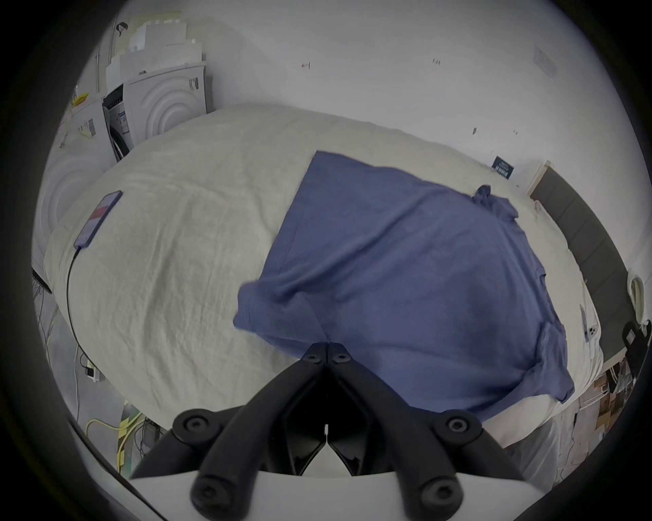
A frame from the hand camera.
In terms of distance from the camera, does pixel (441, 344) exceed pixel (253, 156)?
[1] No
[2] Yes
1
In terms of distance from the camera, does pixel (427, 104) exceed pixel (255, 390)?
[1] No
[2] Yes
2
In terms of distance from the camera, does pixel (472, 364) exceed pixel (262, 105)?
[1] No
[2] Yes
1
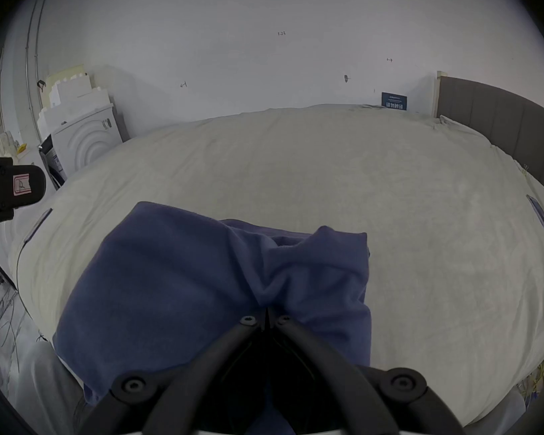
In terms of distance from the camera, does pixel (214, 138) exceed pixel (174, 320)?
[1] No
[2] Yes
2
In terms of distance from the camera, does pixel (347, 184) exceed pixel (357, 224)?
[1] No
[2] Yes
2
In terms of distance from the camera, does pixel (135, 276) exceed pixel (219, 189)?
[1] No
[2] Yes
1
